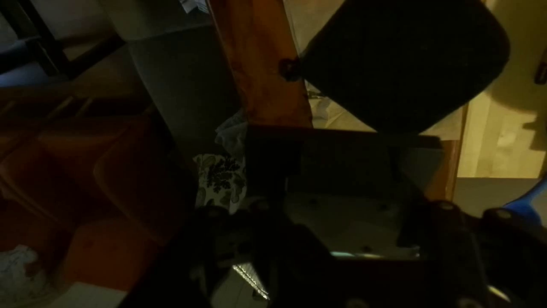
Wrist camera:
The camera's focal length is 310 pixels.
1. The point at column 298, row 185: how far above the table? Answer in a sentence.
The point at column 298, row 185 is 22.3 cm above the table.
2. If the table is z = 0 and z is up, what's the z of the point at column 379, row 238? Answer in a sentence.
Measured up from the table, the point at column 379, row 238 is at 22.2 cm.
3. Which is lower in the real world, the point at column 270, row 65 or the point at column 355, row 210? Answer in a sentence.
The one that's lower is the point at column 270, row 65.
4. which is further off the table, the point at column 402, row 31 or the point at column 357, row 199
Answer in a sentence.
The one that's higher is the point at column 357, row 199.
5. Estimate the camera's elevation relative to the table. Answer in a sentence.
The lens's height over the table is 30.6 cm.
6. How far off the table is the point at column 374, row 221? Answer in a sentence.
The point at column 374, row 221 is 22.1 cm above the table.
